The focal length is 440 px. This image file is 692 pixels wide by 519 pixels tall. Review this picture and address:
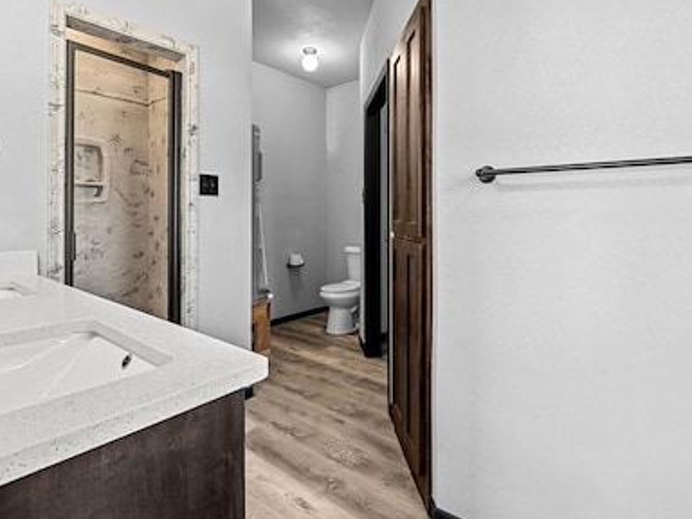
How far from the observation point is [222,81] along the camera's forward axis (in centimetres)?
243

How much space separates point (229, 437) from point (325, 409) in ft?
5.90

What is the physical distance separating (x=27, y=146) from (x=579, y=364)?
2104mm

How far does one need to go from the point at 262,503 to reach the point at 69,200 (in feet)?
5.00

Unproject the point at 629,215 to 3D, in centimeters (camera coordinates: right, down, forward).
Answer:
(72, -12, 112)

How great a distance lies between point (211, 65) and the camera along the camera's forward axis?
7.74 ft

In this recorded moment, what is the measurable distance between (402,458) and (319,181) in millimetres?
3106

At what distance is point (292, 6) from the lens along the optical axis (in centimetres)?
293

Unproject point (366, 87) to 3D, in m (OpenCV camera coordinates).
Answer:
(0.16, -1.34, 3.27)

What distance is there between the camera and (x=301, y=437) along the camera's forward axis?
219cm

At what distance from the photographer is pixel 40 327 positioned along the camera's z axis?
98 centimetres

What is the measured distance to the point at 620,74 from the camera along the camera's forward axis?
43.4 inches

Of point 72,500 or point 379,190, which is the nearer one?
point 72,500

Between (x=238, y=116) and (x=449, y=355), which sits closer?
(x=449, y=355)

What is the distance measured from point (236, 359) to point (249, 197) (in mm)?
1974

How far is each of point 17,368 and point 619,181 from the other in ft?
4.85

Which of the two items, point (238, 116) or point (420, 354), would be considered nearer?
point (420, 354)

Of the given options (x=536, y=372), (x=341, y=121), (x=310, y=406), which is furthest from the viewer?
(x=341, y=121)

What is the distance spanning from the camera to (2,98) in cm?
163

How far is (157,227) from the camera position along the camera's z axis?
8.21 feet

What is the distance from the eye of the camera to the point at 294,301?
442cm

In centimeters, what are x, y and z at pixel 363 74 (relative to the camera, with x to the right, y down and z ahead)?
(14, -153, 348)

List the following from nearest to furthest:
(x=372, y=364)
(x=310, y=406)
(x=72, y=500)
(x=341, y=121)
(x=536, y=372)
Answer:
(x=72, y=500)
(x=536, y=372)
(x=310, y=406)
(x=372, y=364)
(x=341, y=121)
